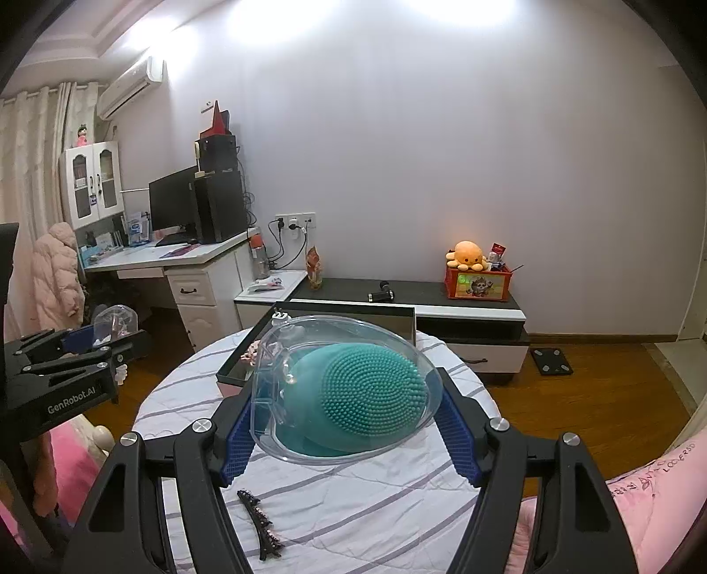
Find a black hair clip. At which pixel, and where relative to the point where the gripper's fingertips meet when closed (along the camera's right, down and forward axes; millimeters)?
(261, 525), offset (-92, 198, 74)

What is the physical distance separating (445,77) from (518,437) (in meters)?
1.547

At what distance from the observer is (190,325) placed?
1304 millimetres

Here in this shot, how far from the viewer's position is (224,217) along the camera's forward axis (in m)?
1.276

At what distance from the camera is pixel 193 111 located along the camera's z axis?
1248 mm

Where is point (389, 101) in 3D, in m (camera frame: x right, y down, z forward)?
(0.205, -1.012, 1.091)

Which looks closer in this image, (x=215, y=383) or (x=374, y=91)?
(x=215, y=383)

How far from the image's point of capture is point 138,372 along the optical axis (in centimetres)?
141.6

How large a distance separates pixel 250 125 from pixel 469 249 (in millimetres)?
1377

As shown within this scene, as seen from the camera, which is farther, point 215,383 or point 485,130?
point 485,130

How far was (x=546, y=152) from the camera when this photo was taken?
1.003 metres

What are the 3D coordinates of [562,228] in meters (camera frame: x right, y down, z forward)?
(1.227, -0.423, 1.166)

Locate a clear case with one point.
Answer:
[348, 389]

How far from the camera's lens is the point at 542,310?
55.40 inches

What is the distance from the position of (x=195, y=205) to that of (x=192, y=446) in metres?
1.454

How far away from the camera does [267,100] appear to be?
117.6 centimetres

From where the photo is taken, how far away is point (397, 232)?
1413 mm

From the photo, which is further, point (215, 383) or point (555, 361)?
point (555, 361)

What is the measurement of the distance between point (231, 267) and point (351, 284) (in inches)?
25.75
